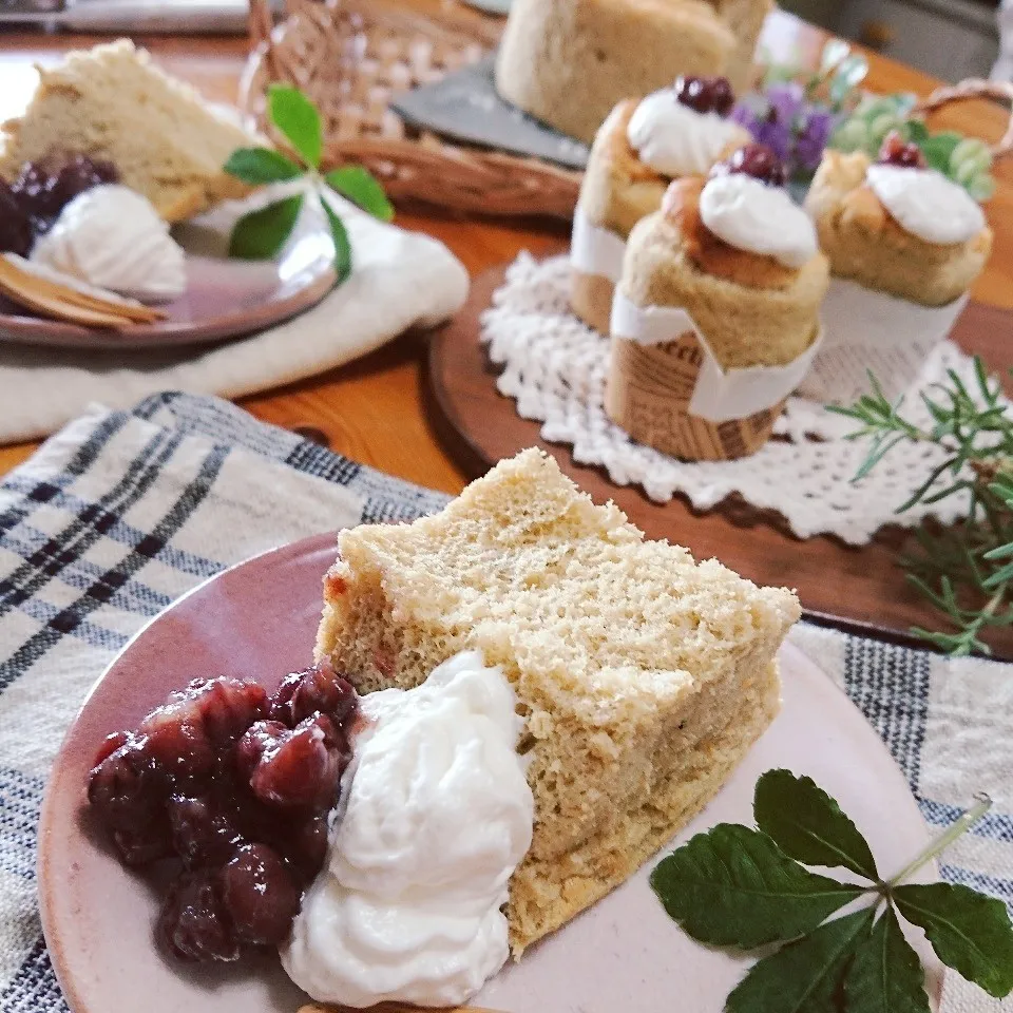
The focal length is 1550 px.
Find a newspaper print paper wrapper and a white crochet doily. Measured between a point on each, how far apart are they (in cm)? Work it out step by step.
Newspaper print paper wrapper: pixel (689, 386), depth ≈ 48.2 cm
White crochet doily: pixel (764, 477), depth ≈ 49.4 cm
Difference across the image ≈ 3.8 cm
Depth difference = 49.4 - 48.2 = 1.2 cm
Total distance = sqrt(difference across the image^2 + depth difference^2) = sqrt(3.8^2 + 1.2^2) = 4.0 cm
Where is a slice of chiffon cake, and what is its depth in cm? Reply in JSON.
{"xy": [570, 661], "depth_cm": 34.0}
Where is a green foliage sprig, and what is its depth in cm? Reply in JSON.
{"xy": [301, 165], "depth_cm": 55.1}
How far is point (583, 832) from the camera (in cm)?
33.6
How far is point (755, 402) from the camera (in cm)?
48.7
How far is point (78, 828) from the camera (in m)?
0.329
